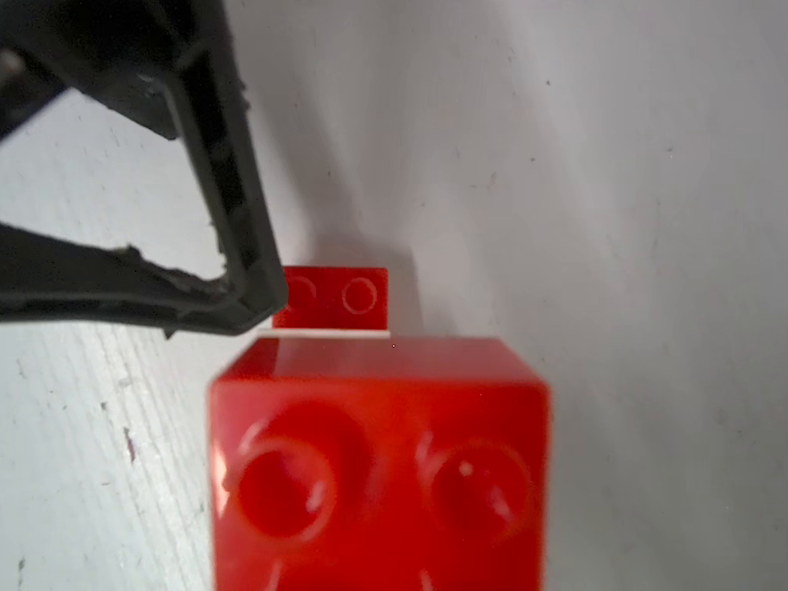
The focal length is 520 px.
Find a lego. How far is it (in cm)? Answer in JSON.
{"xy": [340, 296], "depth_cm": 14.4}
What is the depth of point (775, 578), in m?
0.16
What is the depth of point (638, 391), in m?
0.16
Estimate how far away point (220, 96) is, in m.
0.07
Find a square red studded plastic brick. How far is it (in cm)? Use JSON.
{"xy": [376, 441], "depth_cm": 5.7}
